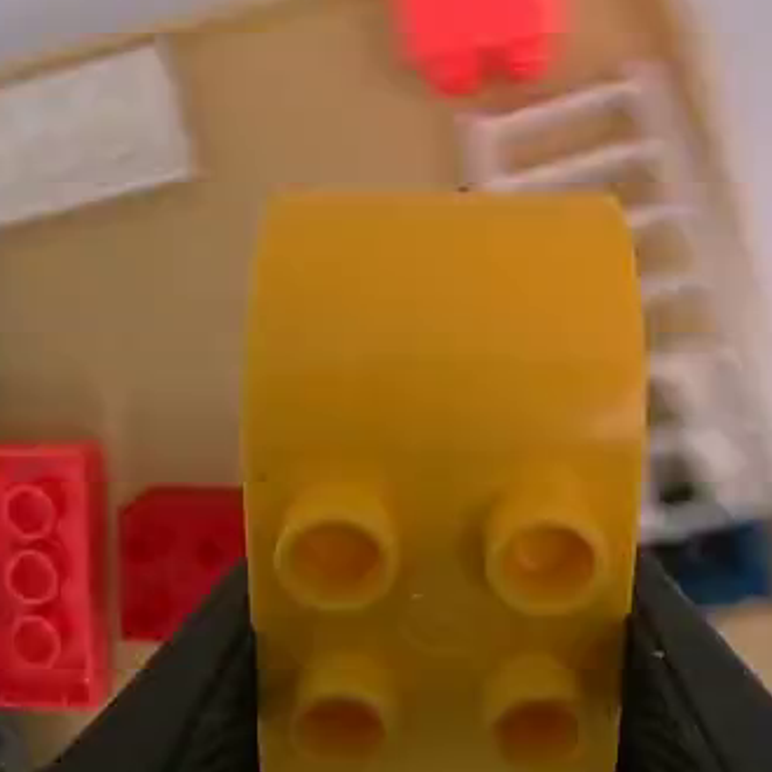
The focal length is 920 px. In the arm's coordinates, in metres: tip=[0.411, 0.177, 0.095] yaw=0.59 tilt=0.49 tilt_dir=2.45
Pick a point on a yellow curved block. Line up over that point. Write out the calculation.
Yellow curved block: at (445, 426)
Spot straight below the gripper: (441, 597)
Error right in the picture ≈ 0.003 m
Error up in the picture ≈ 0.021 m
Picture right, in the arm's axes = (cos(yaw), sin(yaw)) = (cos(0.59), sin(0.59)) = (0.831, 0.556)
Picture up, in the arm's axes = (-sin(yaw), cos(yaw)) = (-0.556, 0.831)
Move = error right × picture right + error up × picture up = 0.003 × (0.831, 0.556) + 0.021 × (-0.556, 0.831) = (-0.009, 0.019) m
Goal = tip + move = (0.411, 0.177) + (-0.009, 0.019) = (0.402, 0.196) m
Distance to move = √((-0.009)² + 0.019²) = 0.021 m
Lined up to begin with (within 0.02 m)? 0.021 ≥ 0.02, so no
